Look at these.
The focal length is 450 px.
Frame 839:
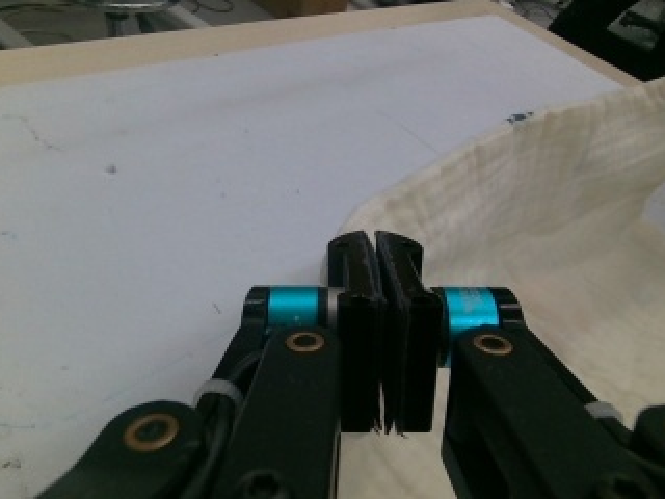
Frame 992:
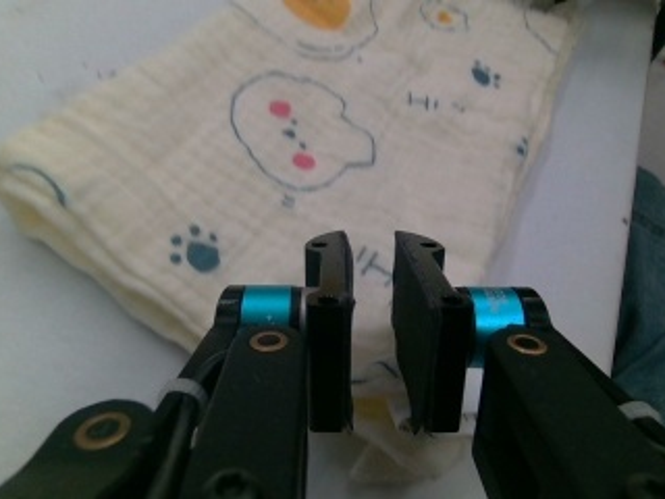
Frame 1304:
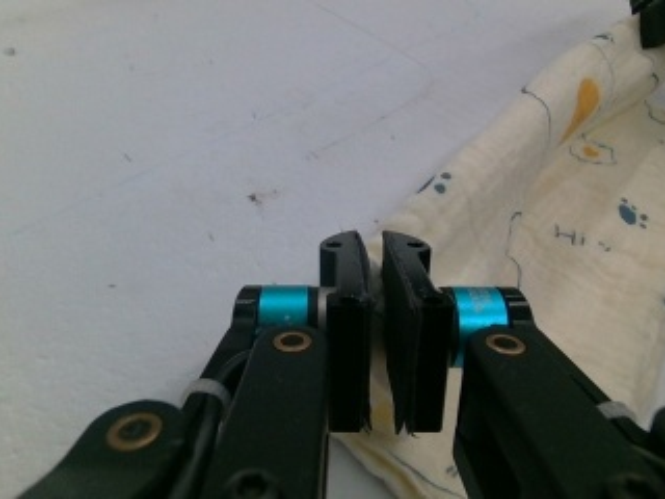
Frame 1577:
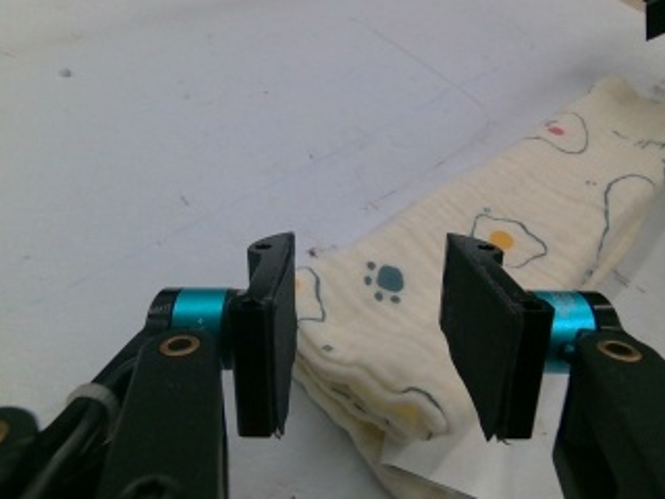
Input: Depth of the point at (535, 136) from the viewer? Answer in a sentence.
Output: From the lens, the point at (535, 136) is about 237 mm away.
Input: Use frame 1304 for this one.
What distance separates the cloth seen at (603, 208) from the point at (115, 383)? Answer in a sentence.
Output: The point at (115, 383) lies at a distance from the cloth seen at (603, 208) of about 230 mm.
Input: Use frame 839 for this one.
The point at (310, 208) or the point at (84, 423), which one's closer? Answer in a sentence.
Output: Of the point at (84, 423) and the point at (310, 208), the camera is closer to the point at (84, 423).
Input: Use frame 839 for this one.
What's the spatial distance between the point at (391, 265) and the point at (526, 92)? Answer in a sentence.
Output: The point at (391, 265) and the point at (526, 92) are 431 mm apart.
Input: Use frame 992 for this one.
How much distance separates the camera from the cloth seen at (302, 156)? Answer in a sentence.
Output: The estimated depth of the cloth seen at (302, 156) from the camera is 171 mm.
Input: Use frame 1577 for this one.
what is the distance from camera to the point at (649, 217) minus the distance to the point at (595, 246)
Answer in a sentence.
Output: The range offset of the point at (649, 217) beyond the point at (595, 246) is 72 mm.
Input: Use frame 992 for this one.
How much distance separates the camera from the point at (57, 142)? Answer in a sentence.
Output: The range from the camera to the point at (57, 142) is 129 mm.
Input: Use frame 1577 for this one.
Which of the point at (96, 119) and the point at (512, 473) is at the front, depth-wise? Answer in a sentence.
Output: The nearer to the camera, of the point at (96, 119) and the point at (512, 473), is the point at (512, 473).
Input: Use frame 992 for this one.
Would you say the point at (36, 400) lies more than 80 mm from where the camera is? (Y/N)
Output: Y.
